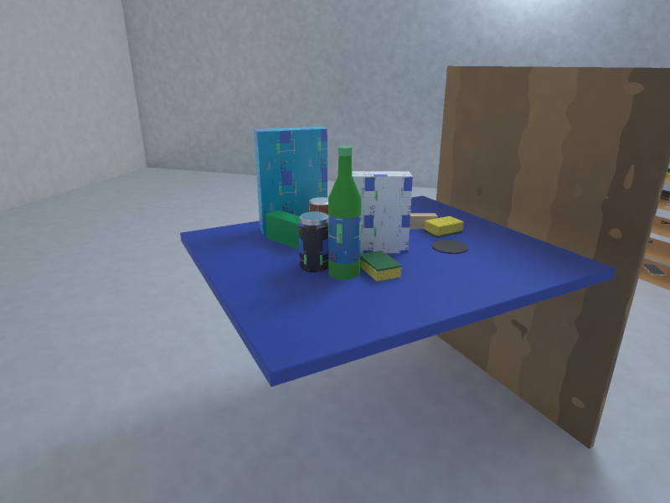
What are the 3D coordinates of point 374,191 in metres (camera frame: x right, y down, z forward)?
(0.101, -0.151, 1.180)

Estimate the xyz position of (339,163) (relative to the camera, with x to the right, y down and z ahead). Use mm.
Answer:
(10, -192, 1022)

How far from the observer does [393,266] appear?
1.087 m

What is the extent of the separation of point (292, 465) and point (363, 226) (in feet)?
2.371

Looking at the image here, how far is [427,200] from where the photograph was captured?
5.640ft

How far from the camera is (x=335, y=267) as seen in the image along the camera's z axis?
108.9cm

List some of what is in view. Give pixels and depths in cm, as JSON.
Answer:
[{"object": "jar", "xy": [313, 241], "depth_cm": 109.5}, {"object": "bottle", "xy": [344, 221], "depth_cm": 104.0}, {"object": "sponge", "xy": [443, 226], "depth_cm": 134.8}, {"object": "box", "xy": [384, 210], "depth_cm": 119.9}]

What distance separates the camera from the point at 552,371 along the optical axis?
1478 millimetres

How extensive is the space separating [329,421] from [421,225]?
0.695 metres

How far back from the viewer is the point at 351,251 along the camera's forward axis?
1071 millimetres

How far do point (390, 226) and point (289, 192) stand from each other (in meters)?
0.329

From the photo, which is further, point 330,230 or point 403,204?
point 403,204

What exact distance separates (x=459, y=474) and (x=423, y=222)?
0.730 metres

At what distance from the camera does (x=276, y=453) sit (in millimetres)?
1389

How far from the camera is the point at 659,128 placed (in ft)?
3.544

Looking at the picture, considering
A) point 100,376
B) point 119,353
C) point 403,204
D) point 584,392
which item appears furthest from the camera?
point 119,353

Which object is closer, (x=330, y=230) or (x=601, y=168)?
(x=330, y=230)

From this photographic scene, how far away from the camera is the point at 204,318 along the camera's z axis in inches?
83.76
